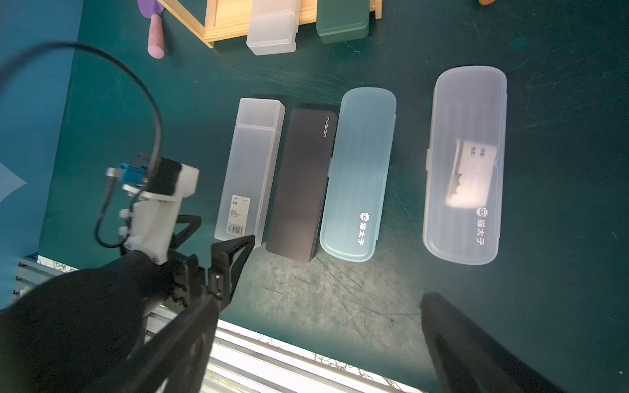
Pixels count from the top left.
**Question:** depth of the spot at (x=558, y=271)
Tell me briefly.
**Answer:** The spot at (x=558, y=271) sits about 23.8 centimetres away.

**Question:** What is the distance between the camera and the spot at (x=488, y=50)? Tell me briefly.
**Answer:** Somewhere near 28.0 centimetres.

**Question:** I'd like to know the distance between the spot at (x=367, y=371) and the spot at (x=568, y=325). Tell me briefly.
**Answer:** About 22.1 centimetres.

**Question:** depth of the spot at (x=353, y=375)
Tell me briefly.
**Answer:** The depth is 28.3 centimetres.

